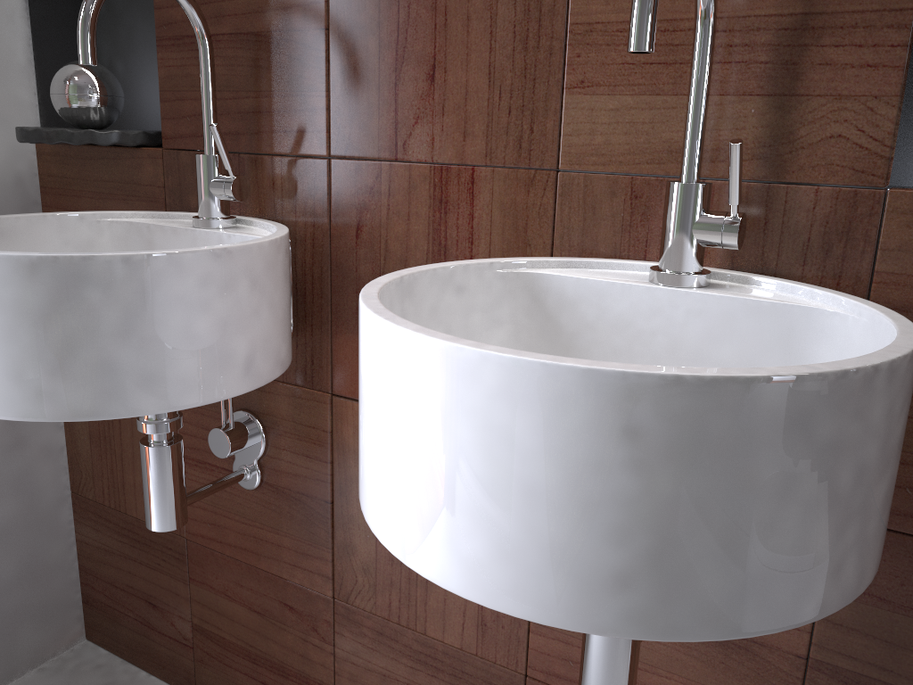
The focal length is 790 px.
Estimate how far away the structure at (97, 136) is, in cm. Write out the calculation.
Edge pixels: (15, 134), (161, 139)
Real size ≈ 22.9 cm
Size in pixels = sqrt((161 - 15)^2 + (139 - 134)^2) = 146 px
Depth = focal length * real size / size in pixels = 790 * 22.9 / 146 = 123.9 cm
